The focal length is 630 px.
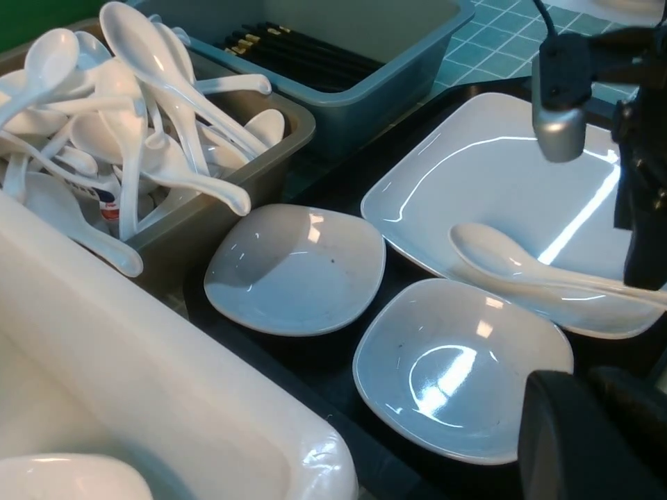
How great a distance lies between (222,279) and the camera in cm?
46.4

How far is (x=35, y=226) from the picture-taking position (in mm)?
333

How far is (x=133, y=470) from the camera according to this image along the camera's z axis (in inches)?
13.62

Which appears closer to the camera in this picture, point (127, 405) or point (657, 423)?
point (657, 423)

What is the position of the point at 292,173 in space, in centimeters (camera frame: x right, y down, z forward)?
(-3.9, -7.2, 59.6)

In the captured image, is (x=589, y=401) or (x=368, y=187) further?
(x=368, y=187)

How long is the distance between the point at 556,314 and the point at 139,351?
29.3 cm

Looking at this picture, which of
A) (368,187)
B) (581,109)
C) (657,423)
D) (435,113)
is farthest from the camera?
(435,113)

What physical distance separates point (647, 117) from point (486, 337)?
6.76 inches

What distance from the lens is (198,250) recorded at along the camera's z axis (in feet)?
1.547

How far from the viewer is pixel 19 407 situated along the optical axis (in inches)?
16.62

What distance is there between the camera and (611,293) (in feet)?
1.475

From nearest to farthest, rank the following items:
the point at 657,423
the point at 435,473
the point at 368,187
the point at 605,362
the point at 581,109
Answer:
1. the point at 657,423
2. the point at 581,109
3. the point at 435,473
4. the point at 605,362
5. the point at 368,187

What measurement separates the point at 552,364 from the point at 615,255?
143 mm

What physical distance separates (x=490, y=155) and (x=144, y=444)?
400 mm

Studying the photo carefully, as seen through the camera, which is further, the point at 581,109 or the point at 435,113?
the point at 435,113

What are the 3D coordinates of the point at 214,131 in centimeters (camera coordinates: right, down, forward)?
(-9.5, -9.5, 50.2)

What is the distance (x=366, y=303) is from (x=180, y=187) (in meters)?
0.159

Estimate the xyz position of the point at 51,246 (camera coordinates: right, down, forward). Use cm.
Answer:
(-14.5, -0.2, 32.3)

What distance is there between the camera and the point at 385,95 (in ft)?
1.909

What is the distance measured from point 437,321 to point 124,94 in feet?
0.965

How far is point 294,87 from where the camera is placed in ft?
1.753

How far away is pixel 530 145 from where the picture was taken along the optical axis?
60.3 cm
